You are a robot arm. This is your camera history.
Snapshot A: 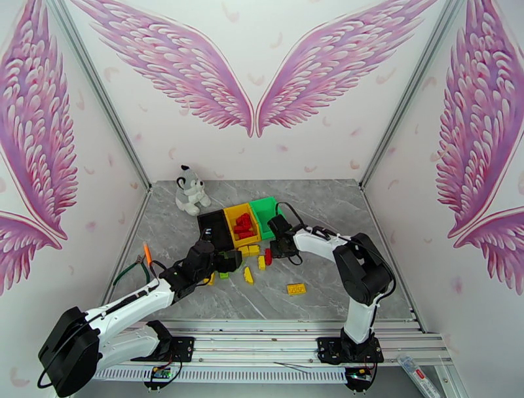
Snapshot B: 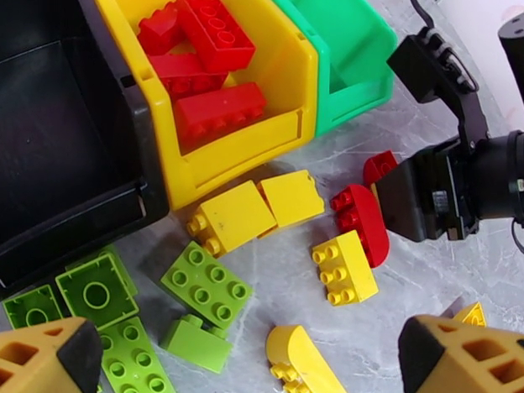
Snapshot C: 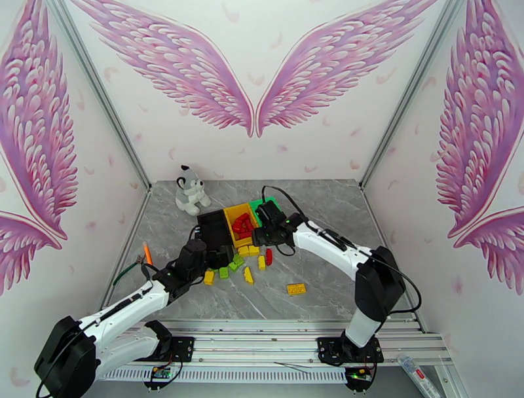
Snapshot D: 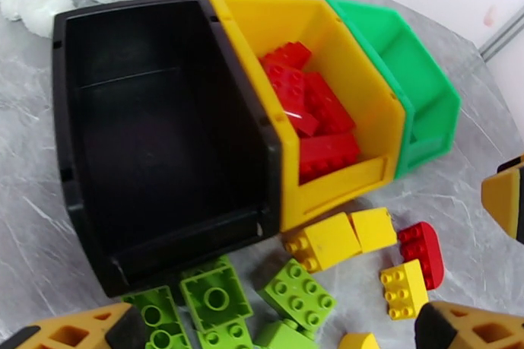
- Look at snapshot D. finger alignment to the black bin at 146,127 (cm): left 10.6, then up 0.6
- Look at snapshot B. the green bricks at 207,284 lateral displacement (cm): left 2.7
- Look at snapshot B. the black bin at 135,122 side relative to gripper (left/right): left
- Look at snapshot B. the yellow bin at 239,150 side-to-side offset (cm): left 0.9
